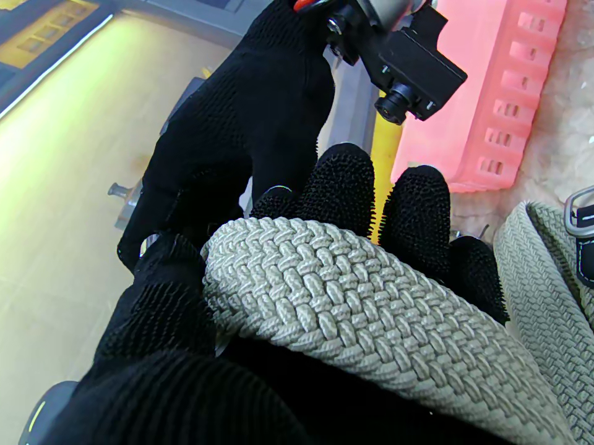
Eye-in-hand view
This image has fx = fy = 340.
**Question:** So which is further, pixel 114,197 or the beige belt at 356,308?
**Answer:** pixel 114,197

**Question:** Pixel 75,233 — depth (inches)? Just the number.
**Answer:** 17.4

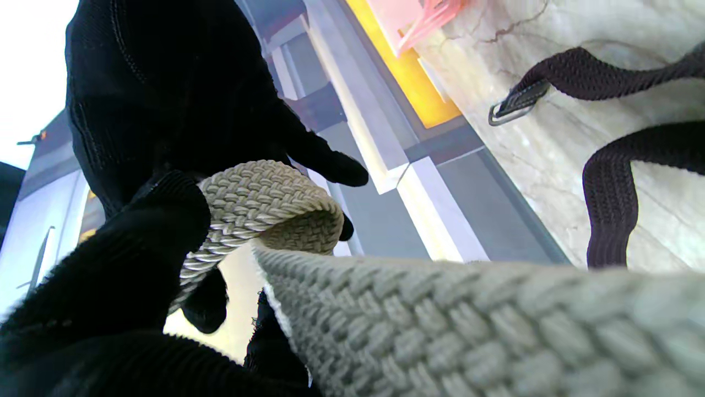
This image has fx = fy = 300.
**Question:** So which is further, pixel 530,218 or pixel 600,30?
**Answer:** pixel 530,218

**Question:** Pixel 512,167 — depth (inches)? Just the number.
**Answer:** 16.3

